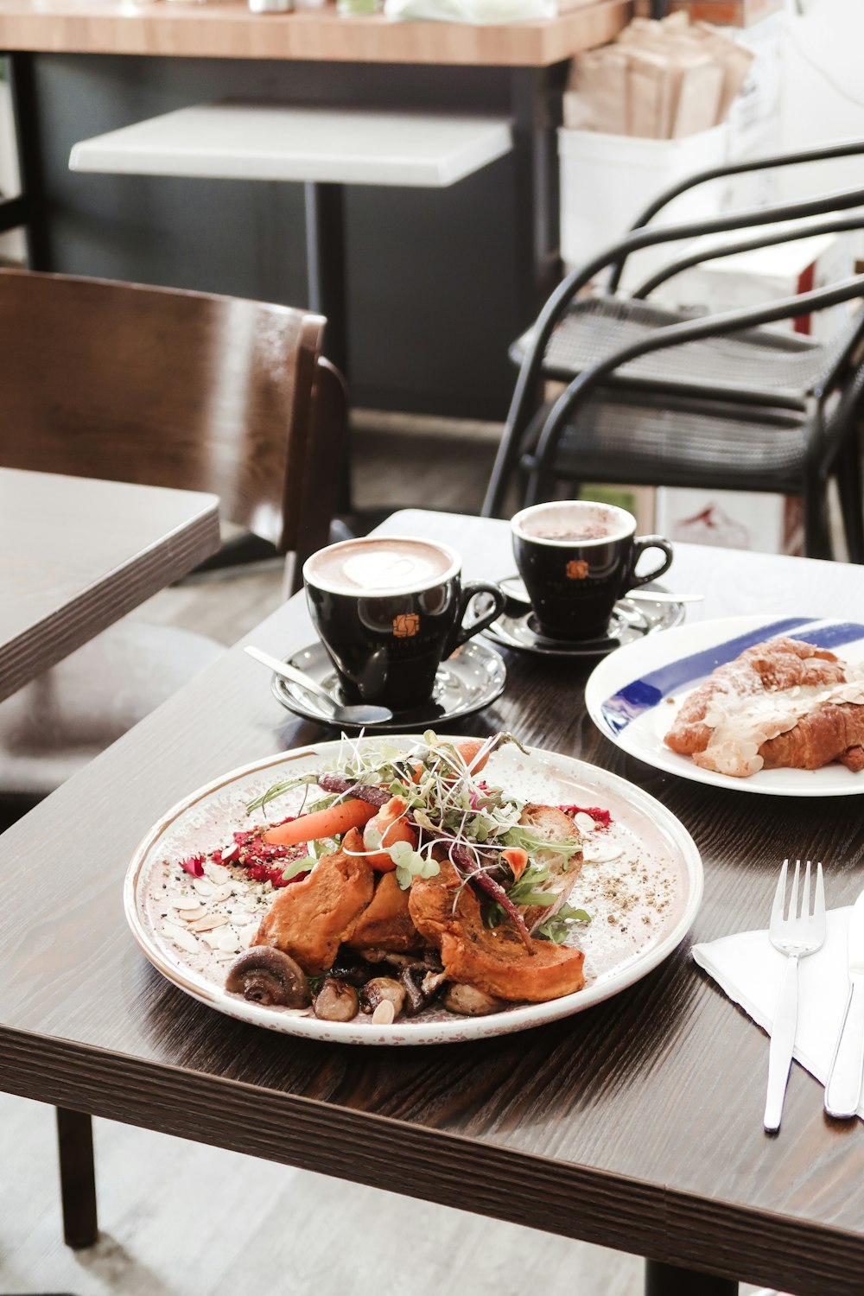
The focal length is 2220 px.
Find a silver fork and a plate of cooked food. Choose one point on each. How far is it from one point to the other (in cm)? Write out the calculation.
Silver fork: pixel (794, 945), depth ≈ 109.6 cm
Plate of cooked food: pixel (412, 891), depth ≈ 106.8 cm
Offset across the image ≈ 19.1 cm
Depth offset = 109.6 − 106.8 = 2.8 cm
Total distance = √(offset across the image² + depth offset²) = √(19.1² + 2.8²) = 19.3 cm
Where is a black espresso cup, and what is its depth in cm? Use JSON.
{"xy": [391, 616], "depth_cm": 131.7}
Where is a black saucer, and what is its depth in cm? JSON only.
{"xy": [614, 637], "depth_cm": 145.2}
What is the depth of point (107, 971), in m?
1.098
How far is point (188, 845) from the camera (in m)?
1.170
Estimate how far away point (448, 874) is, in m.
1.079
